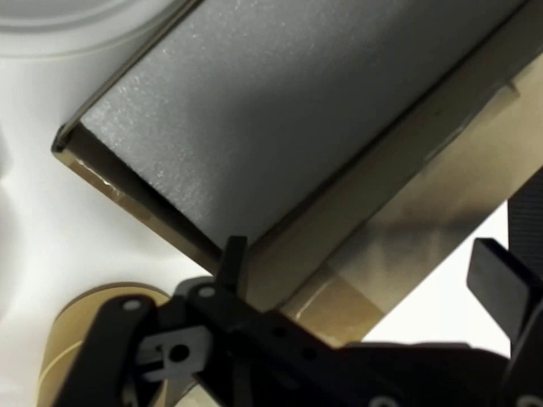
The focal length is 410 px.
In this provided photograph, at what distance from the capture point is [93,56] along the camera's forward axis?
224 millimetres

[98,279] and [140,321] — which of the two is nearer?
[140,321]

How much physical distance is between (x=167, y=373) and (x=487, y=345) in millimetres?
497

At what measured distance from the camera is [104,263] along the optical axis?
27.8 cm

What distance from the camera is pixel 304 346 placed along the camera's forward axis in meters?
0.086

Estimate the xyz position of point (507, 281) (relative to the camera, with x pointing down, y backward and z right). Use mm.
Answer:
(25, -132, 76)

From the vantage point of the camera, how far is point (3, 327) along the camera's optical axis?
272 mm

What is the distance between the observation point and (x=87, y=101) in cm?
22.4

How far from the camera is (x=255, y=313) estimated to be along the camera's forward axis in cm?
10.0

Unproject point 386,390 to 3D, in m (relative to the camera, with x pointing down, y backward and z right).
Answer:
(0.032, -0.071, 0.020)

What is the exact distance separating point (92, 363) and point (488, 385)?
8.1 cm

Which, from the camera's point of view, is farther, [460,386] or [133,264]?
[133,264]

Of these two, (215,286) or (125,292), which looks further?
(125,292)

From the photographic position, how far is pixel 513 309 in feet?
0.423

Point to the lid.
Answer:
(423,208)

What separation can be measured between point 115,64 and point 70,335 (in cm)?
16.0

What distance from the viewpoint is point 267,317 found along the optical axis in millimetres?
95

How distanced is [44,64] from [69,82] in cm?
1.4
